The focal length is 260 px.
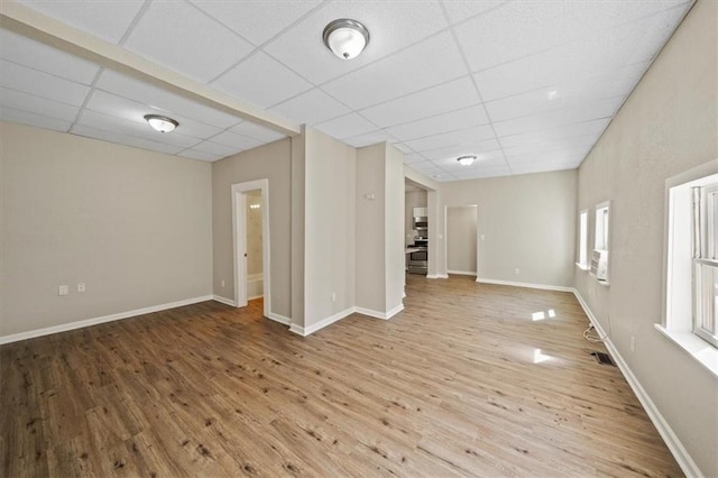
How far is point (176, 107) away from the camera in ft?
9.07

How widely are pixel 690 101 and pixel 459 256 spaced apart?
6.65m

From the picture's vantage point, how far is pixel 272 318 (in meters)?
3.96

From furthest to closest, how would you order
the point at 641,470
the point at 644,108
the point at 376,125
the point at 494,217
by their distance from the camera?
the point at 494,217 → the point at 376,125 → the point at 644,108 → the point at 641,470

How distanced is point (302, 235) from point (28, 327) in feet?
11.9

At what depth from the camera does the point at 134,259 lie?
13.5ft

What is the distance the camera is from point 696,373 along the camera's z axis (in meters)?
1.43

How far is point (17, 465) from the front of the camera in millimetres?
1504

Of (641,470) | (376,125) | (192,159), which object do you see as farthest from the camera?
(192,159)

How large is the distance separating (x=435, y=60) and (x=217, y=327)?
407cm

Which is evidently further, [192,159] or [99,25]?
[192,159]

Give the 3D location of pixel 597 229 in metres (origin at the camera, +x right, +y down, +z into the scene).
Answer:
(3.49, -0.14, 3.75)

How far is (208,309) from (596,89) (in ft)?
19.2

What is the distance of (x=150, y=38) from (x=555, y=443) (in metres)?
3.84

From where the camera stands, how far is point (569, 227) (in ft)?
18.4

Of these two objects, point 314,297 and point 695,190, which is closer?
point 695,190

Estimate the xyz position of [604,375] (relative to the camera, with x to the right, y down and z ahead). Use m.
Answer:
(2.30, 1.28, 2.40)

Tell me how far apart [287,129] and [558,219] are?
5981 mm

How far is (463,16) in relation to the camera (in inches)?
62.2

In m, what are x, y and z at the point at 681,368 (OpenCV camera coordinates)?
(1.96, 0.79, 1.56)

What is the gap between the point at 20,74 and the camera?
2158 mm

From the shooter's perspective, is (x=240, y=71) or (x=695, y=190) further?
(x=240, y=71)

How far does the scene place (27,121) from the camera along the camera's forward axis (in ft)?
10.1
